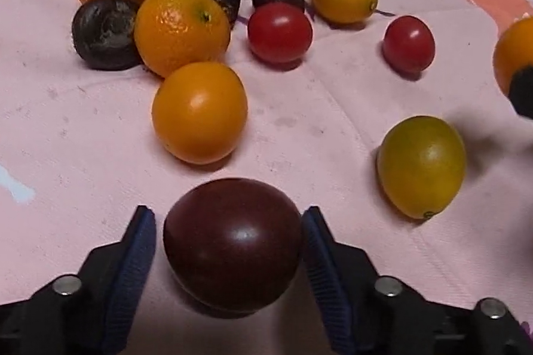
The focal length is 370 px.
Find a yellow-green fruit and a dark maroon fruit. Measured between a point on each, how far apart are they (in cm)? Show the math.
Yellow-green fruit: at (422, 166), depth ≈ 12.2 cm
Dark maroon fruit: at (233, 245), depth ≈ 9.1 cm
Gap in the image plane ≈ 7.2 cm
Depth gap = 12.2 − 9.1 = 3.1 cm
Distance = √(gap in the image plane² + depth gap²) = √(7.2² + 3.1²) = 7.8 cm
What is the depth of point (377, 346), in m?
0.061
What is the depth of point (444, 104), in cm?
17.9
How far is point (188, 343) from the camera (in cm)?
10.1
